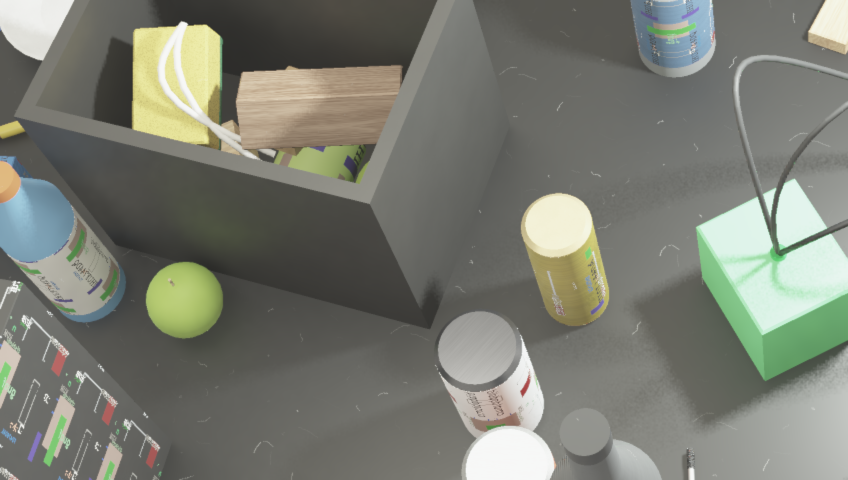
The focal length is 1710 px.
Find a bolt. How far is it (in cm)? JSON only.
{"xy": [690, 464], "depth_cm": 129.5}
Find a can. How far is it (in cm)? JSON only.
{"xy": [488, 372], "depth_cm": 123.7}
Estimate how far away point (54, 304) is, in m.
1.451
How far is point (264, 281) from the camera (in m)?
1.440
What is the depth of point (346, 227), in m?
1.263
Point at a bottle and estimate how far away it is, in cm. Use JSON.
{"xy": [57, 248], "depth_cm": 136.1}
